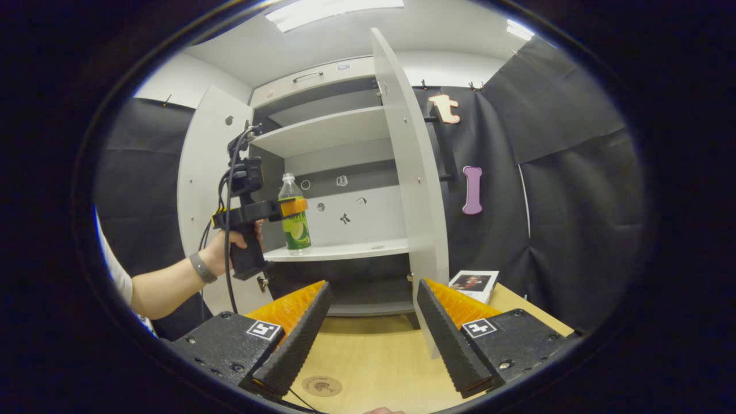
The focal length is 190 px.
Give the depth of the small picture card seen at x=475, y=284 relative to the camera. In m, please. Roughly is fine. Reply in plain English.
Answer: Approximately 0.53 m.
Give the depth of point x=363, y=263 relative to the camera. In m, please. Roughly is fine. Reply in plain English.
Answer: Approximately 0.77 m.
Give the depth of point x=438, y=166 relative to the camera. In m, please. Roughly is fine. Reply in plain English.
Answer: Approximately 0.94 m.
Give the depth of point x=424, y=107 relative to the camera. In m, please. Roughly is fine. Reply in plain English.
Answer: Approximately 0.95 m.
